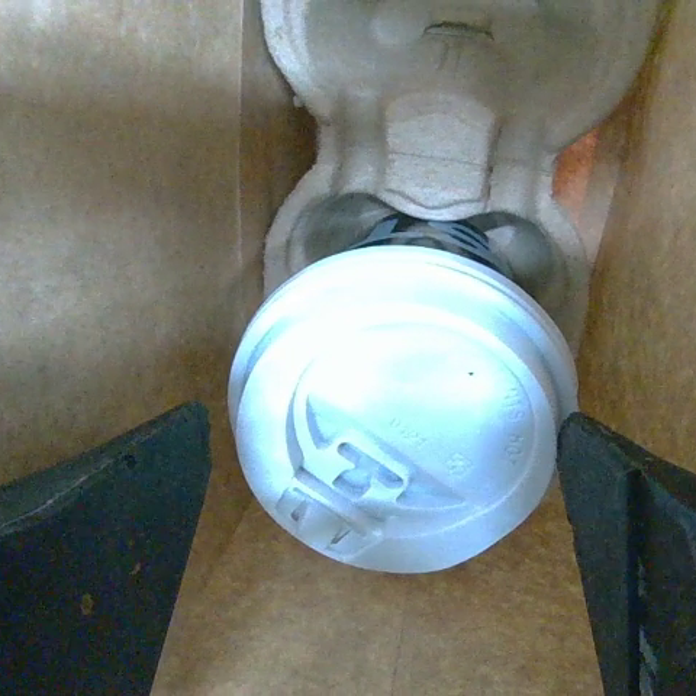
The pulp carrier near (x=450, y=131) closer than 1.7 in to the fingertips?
No.
